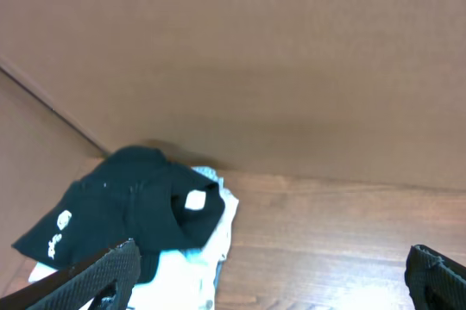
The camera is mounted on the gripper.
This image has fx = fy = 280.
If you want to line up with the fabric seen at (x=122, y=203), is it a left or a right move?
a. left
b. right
a
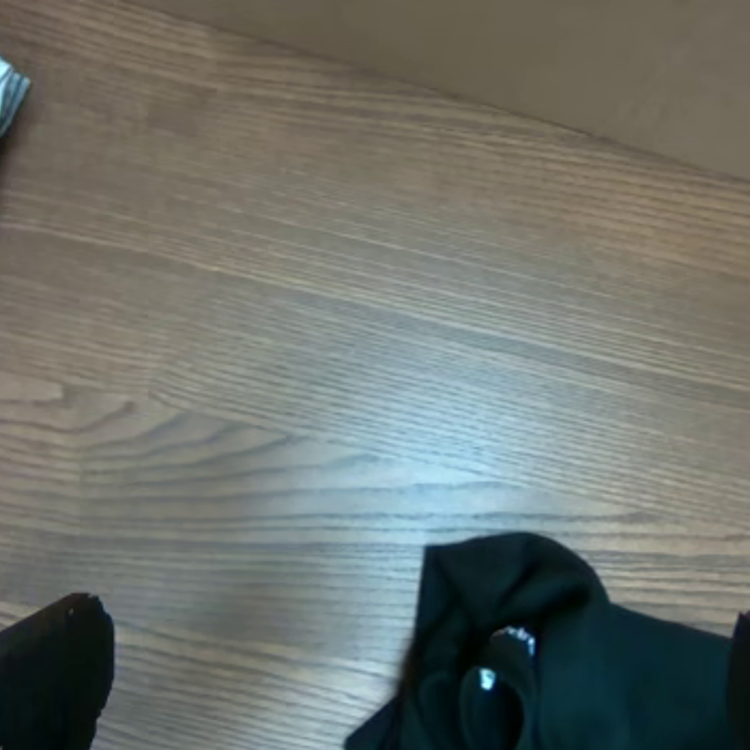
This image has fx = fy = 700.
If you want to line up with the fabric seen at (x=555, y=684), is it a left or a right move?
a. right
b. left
a
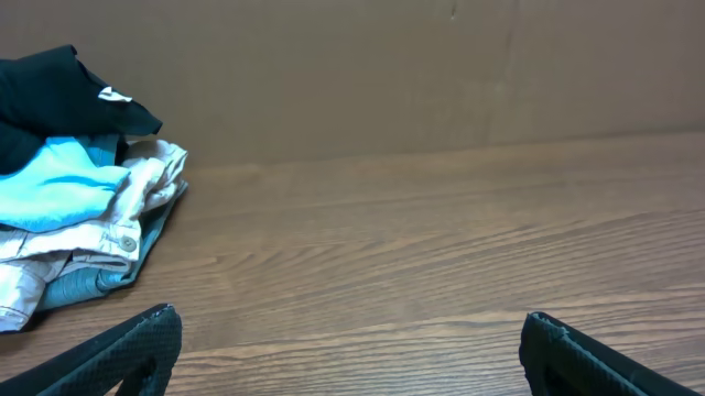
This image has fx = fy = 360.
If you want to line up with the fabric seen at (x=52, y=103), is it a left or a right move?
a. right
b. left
b
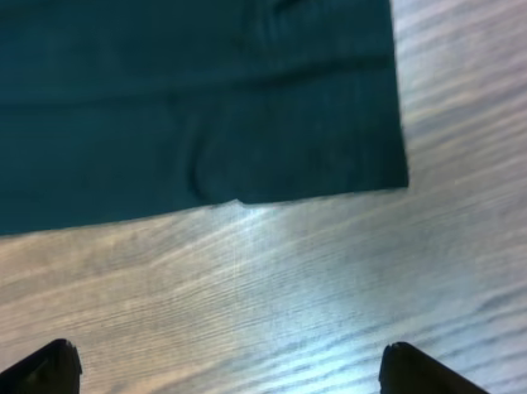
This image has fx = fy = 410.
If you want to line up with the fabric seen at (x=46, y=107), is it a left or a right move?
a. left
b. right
a
